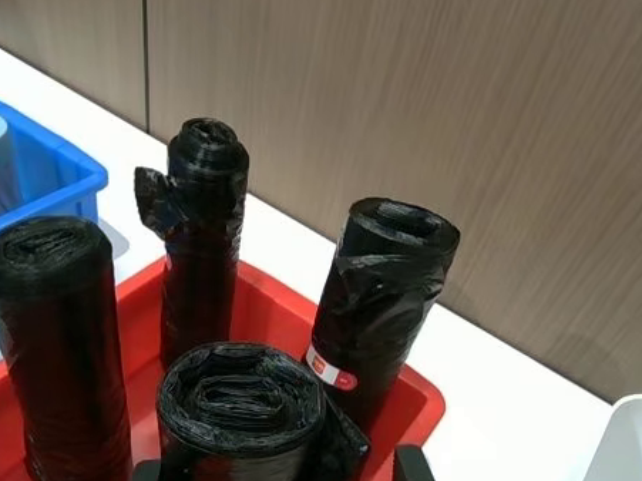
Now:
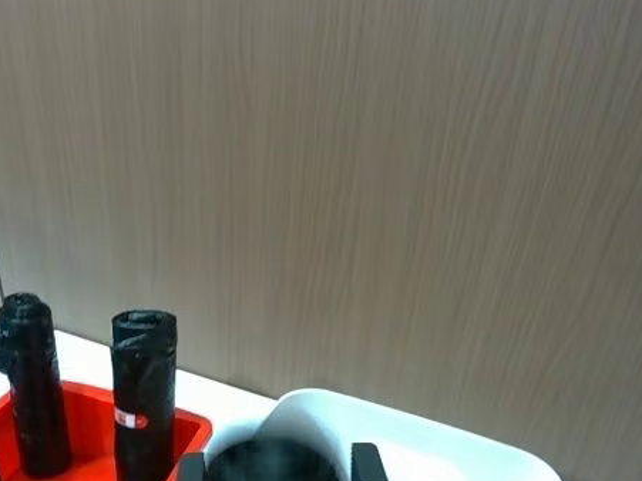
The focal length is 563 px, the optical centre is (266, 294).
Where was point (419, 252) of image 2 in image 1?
out of view
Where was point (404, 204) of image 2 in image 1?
out of view
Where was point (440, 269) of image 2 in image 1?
out of view
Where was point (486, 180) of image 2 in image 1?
out of view
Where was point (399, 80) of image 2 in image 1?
out of view
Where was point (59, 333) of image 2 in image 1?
hidden
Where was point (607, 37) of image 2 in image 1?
out of view
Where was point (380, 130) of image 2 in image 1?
out of view
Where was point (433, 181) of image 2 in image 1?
out of view
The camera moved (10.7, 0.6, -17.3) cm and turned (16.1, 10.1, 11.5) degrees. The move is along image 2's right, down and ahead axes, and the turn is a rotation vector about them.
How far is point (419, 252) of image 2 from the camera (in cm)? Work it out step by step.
Same point in image 1: out of view, so can't triangulate
Estimated depth ≈ 47.2 cm
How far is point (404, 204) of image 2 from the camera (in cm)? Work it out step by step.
Same point in image 1: out of view, so can't triangulate
Estimated depth ≈ 45.9 cm
